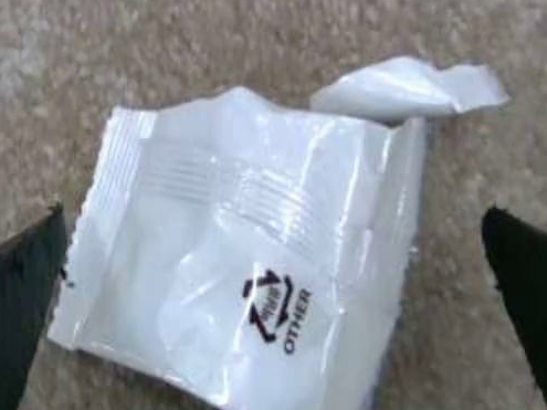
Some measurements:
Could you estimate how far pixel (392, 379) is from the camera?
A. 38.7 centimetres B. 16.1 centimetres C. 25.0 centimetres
B. 16.1 centimetres
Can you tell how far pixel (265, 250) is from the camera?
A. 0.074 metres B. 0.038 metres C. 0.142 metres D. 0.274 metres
C. 0.142 metres
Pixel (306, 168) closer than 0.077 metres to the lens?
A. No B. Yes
A. No
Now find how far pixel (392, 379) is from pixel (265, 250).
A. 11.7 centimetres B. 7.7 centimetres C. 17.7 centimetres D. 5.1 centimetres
D. 5.1 centimetres
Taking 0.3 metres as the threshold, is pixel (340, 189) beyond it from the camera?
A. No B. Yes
A. No
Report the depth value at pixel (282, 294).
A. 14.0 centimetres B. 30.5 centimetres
A. 14.0 centimetres
